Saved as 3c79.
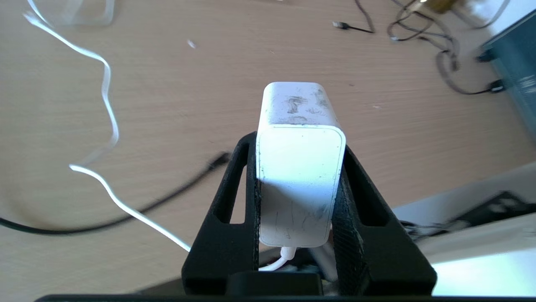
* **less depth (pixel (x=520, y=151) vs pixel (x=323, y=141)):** Pixel (x=323, y=141)
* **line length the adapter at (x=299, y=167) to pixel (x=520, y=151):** 32.8 inches
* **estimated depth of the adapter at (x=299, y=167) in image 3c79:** 3.9 inches
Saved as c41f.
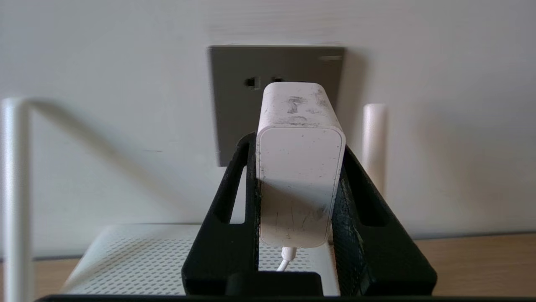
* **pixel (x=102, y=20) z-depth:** 6.4 inches
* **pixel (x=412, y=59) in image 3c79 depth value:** 24.5 inches
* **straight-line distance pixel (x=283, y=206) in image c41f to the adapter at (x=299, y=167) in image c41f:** 0.7 inches
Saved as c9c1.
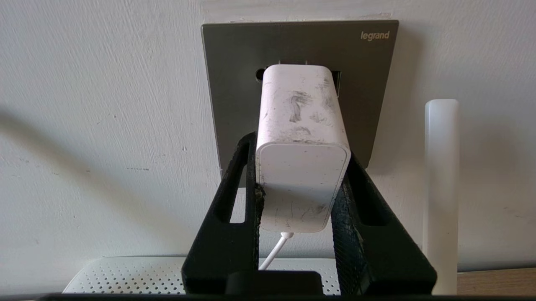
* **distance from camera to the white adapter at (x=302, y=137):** 3.5 inches
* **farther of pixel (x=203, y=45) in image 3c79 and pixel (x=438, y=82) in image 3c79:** Pixel (x=438, y=82) in image 3c79
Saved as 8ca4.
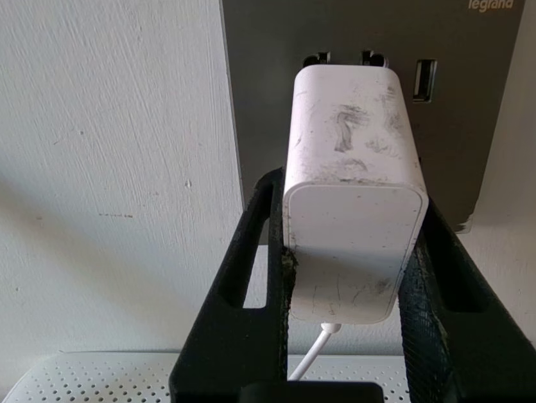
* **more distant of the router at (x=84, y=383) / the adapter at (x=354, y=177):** The router
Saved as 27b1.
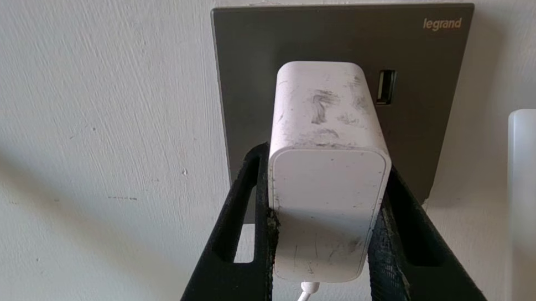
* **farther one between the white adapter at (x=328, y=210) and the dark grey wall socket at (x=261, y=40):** The dark grey wall socket
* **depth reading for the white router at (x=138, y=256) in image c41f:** 8.8 inches
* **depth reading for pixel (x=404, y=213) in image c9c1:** 7.5 inches
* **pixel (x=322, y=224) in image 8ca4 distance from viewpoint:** 3.7 inches
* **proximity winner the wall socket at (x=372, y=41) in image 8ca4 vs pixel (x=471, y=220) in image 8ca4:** The wall socket at (x=372, y=41) in image 8ca4
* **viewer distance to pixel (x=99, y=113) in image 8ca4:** 5.7 inches
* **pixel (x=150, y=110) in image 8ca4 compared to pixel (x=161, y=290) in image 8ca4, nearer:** Pixel (x=150, y=110) in image 8ca4
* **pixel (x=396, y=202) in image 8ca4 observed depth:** 3.4 inches
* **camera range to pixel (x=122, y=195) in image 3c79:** 12.1 inches
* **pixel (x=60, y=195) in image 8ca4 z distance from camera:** 6.3 inches
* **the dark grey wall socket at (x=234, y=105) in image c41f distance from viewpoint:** 7.3 inches
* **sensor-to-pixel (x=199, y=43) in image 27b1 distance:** 5.2 inches
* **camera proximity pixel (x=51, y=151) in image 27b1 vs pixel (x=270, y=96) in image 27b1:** Pixel (x=270, y=96) in image 27b1
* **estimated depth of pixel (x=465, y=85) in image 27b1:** 5.4 inches
